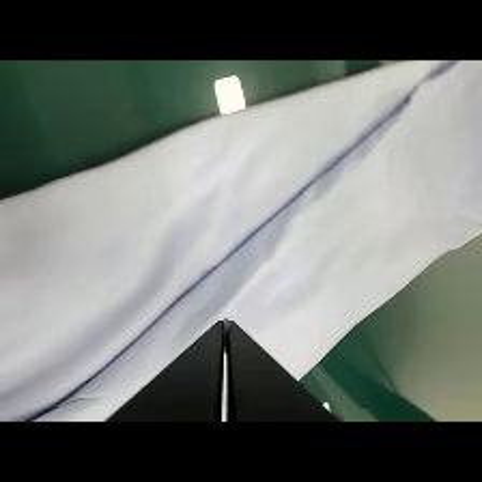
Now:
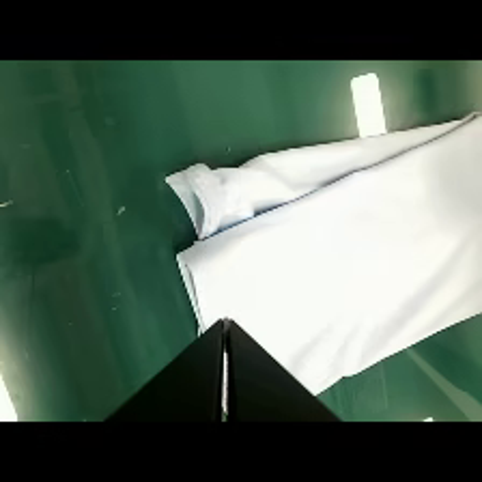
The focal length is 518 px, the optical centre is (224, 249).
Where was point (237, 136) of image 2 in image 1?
out of view
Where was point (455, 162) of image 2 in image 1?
[325, 180]
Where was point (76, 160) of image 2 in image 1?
out of view
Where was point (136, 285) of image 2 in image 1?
out of view
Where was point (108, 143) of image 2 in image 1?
out of view
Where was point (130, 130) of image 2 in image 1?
out of view
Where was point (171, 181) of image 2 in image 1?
out of view
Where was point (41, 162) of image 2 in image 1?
out of view
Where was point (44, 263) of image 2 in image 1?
out of view
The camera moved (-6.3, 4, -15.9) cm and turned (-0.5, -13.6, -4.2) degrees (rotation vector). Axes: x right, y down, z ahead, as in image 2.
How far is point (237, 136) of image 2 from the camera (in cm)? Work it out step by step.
Match in image 1: out of view, so can't triangulate
Depth by eye ≈ 41.0 cm
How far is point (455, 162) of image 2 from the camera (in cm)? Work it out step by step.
Match in image 1: (325, 180)
Lens distortion: small
Without the rotation = (325, 180) rotated by (0.5, 13.6, 4.2) degrees = (467, 183)
Parallax in y = 183 - 162 = 21 px
Pixels from centre = 183 - 249 = -66 px
Depth = (focal length * move down - pixels from centre * move ahead) / parallax = (518 * 4 - (-66) * (-15.9)) / 21 = (2072 - 1049.4) / 21 = 1022.6 / 21 = 48.7 cm
